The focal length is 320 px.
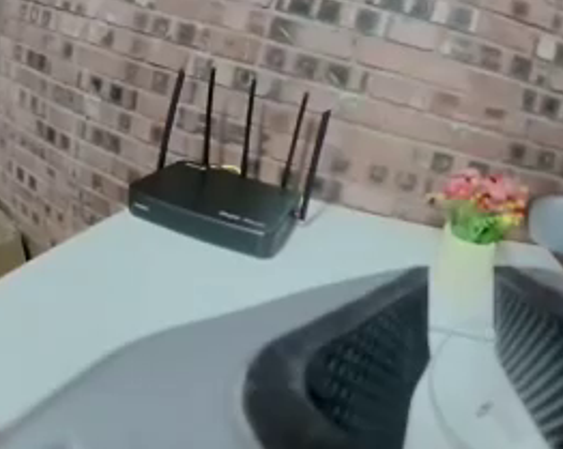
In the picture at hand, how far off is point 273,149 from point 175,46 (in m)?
0.32

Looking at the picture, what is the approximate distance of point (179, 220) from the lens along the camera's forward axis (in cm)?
52.8

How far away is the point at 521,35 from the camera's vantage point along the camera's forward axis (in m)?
0.42

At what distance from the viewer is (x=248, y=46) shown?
636mm

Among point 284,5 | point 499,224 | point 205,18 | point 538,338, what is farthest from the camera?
point 205,18

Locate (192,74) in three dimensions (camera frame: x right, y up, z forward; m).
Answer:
(-0.213, 0.306, 0.706)

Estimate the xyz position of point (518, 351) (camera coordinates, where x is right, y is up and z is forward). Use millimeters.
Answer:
(71, -49, 92)

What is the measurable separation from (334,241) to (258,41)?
42.0 cm

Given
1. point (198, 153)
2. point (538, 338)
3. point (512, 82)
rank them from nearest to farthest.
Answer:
point (538, 338) → point (512, 82) → point (198, 153)

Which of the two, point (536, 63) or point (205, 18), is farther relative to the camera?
point (205, 18)

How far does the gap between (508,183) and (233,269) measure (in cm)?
42.0

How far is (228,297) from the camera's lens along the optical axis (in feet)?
1.45

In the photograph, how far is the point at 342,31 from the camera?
0.56 m

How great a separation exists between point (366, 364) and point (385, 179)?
59.9cm

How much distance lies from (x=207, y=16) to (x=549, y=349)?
77.6 centimetres

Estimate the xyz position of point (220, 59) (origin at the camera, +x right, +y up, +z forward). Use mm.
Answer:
(-150, 330, 669)

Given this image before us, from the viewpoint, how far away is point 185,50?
2.266 ft

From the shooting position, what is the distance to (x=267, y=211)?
549 mm

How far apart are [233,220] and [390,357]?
0.42 m

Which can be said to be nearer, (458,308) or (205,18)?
(458,308)

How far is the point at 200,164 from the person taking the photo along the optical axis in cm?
66.5

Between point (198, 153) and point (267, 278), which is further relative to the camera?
point (198, 153)

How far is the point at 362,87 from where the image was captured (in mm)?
587
